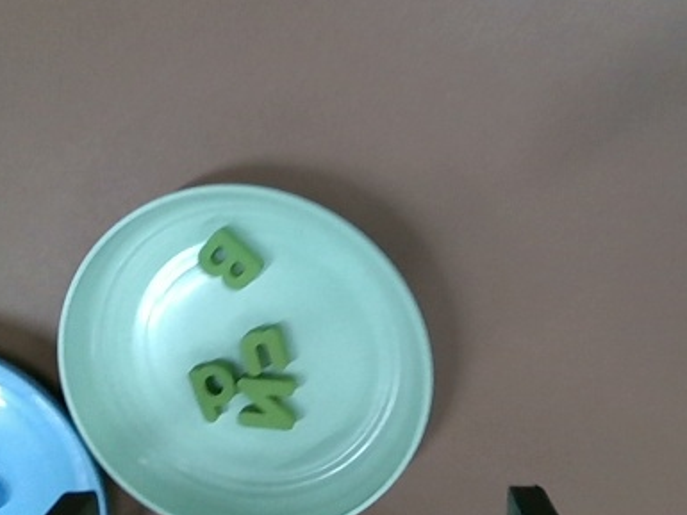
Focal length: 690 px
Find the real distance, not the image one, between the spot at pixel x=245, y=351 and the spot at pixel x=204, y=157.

0.105 m.

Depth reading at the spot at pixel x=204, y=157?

0.361 m.

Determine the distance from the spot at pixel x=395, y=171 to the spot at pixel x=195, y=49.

0.119 m.

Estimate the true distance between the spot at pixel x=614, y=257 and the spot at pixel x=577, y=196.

0.037 m.

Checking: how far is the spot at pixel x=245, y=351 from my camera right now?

0.373 m.

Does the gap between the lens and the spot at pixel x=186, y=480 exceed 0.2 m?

Yes.

